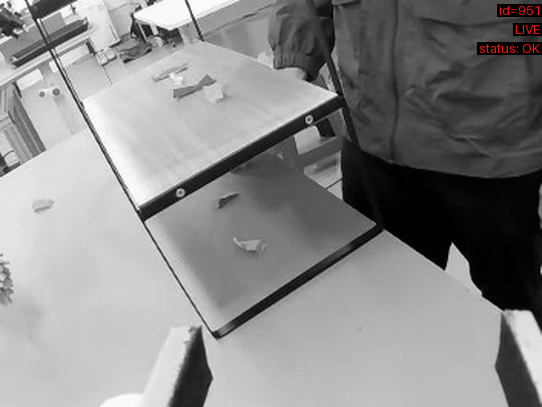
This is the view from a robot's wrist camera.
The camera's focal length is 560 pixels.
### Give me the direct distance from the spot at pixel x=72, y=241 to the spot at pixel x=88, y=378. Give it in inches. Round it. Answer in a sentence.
I get 12 inches.

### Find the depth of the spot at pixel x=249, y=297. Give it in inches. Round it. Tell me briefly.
22 inches from the camera.

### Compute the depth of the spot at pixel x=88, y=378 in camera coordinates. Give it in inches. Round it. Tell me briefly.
Roughly 21 inches from the viewpoint.

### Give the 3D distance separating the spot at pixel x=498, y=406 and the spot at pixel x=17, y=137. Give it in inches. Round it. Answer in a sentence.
It comes to 104 inches.

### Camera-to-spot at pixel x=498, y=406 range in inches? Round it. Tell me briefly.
14 inches.

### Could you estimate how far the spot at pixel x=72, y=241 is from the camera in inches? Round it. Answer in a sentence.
The spot at pixel x=72, y=241 sits about 31 inches away.

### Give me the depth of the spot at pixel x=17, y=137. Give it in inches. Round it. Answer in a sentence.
That's 100 inches.

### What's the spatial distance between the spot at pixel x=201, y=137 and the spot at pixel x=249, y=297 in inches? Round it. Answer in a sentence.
It's about 7 inches.

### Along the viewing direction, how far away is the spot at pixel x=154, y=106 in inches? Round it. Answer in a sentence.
It's 25 inches away.

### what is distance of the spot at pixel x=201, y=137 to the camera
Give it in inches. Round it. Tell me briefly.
Looks like 20 inches.

